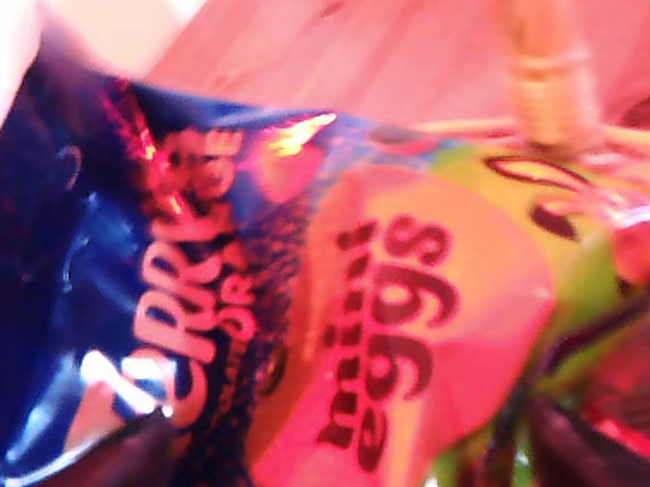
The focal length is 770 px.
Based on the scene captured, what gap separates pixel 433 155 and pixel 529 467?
0.059 metres

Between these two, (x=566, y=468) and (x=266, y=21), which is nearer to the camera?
(x=566, y=468)

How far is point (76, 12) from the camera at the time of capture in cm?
55.9

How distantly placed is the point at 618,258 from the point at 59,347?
0.099 metres

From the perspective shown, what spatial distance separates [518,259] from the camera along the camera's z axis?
129mm

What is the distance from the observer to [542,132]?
0.163 m

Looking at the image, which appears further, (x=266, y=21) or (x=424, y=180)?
(x=266, y=21)

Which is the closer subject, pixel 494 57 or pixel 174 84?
pixel 494 57

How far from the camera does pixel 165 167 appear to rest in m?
0.165

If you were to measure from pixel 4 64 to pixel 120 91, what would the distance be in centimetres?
40.4

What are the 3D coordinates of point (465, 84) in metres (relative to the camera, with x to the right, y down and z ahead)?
(0.072, -0.081, 0.399)

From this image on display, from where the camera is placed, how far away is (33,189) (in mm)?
143

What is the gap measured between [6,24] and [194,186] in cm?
42.5

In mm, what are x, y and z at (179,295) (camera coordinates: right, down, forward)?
(-28, 10, 150)

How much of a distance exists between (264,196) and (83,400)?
0.171ft

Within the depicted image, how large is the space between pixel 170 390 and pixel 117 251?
3.2cm

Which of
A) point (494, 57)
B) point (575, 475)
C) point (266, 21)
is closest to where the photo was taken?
point (575, 475)

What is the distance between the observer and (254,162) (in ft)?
0.529

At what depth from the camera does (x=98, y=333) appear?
0.473 ft

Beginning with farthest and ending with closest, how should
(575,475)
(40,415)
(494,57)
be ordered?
1. (494,57)
2. (40,415)
3. (575,475)

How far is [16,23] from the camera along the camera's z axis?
0.526m

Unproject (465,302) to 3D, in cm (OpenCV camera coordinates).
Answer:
(2.3, 1.0, 12.7)

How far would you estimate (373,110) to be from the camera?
423mm
